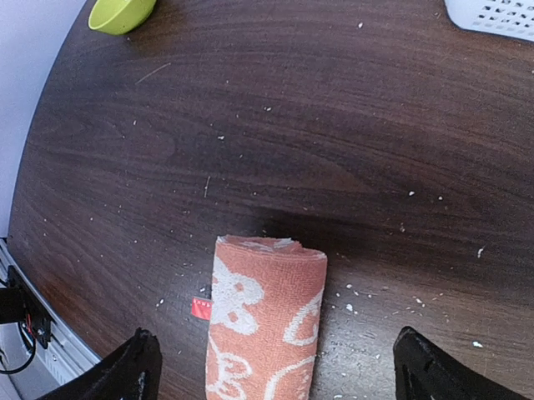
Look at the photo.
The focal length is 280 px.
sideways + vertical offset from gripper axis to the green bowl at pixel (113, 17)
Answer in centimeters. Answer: Left: 19.7 centimeters, then up: 18.7 centimeters
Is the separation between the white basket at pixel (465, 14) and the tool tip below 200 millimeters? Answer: No
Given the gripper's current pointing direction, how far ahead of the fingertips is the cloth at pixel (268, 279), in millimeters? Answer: 61 millimeters
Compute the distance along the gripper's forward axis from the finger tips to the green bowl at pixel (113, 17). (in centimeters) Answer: 26.6 centimeters
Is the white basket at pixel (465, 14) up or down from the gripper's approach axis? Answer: Up
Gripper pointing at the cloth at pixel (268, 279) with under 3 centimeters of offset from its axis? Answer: Yes
